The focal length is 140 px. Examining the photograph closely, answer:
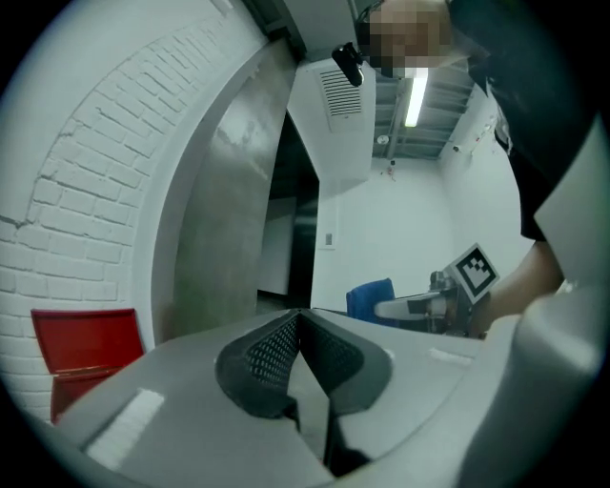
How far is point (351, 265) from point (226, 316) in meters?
2.29

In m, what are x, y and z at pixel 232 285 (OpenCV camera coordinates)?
(-0.258, 0.166, 0.498)

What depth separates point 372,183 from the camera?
8.320 ft

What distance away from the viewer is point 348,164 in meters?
2.20

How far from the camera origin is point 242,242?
21.58 inches

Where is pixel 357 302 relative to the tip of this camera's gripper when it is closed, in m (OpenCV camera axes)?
(0.075, 0.036, 0.082)

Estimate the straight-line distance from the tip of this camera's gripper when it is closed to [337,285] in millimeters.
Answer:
2531

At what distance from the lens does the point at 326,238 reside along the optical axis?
2646 millimetres

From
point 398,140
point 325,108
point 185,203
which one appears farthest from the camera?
point 398,140

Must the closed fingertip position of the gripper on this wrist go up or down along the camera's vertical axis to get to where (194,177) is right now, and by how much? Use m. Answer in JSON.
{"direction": "up", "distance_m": 0.237}

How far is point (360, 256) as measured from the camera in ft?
7.87

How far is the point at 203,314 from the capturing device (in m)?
0.37

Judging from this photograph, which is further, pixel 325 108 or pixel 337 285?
pixel 337 285

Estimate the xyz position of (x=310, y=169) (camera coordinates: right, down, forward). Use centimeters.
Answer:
(17.1, -131.9, 246.2)

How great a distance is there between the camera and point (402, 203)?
2.29m

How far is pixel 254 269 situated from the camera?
24.74 inches

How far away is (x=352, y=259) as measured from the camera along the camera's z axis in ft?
8.00

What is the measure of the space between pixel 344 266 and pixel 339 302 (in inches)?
25.65

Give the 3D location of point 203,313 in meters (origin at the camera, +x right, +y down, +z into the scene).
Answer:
(-0.307, 0.227, 0.376)

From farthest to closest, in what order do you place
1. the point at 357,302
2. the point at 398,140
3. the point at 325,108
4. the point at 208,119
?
the point at 398,140
the point at 325,108
the point at 208,119
the point at 357,302

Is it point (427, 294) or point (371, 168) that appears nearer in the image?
point (427, 294)

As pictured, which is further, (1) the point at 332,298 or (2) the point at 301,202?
(2) the point at 301,202

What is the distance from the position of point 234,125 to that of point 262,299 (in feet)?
11.13

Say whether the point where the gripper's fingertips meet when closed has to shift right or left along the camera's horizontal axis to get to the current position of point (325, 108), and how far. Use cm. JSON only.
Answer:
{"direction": "right", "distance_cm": 26.8}

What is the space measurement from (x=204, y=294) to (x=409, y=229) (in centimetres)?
288.4

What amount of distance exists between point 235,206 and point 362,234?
2.36 m

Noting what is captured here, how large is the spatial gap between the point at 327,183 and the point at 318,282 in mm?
1986
